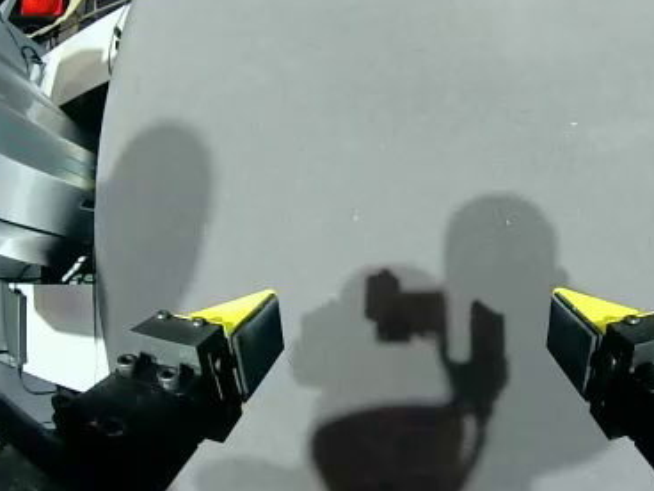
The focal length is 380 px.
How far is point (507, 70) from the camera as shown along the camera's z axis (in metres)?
0.23

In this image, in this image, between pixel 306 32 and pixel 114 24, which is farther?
pixel 114 24

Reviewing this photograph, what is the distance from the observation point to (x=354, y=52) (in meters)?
0.26

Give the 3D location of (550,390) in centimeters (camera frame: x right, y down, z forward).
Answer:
(13.6, 10.4, 20.4)

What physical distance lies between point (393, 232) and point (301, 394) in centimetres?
13.0

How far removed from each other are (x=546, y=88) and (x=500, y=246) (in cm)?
12.1

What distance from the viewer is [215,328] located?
0.09 meters

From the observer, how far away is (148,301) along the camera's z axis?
29.2 cm

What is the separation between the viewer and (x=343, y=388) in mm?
242

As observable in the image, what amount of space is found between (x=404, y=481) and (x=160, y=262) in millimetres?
242

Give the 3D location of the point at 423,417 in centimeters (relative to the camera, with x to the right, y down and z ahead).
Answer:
(5.6, 11.6, 22.6)

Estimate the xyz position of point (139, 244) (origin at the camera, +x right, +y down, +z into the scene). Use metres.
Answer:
(-0.163, 0.007, 0.299)

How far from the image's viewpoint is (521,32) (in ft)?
0.74

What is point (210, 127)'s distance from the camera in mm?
289

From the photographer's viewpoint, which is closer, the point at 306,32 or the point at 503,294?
the point at 503,294

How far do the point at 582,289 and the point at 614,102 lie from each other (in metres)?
0.14

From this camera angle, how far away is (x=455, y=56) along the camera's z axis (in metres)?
0.24

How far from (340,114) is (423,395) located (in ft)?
0.66

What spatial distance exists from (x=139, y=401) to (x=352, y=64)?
26.2 centimetres

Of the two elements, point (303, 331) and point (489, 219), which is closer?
point (489, 219)

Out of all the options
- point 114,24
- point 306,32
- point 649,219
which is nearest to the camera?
point 649,219

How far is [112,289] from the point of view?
305 mm

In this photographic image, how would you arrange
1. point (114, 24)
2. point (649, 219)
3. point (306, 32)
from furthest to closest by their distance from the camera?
point (114, 24) > point (306, 32) > point (649, 219)
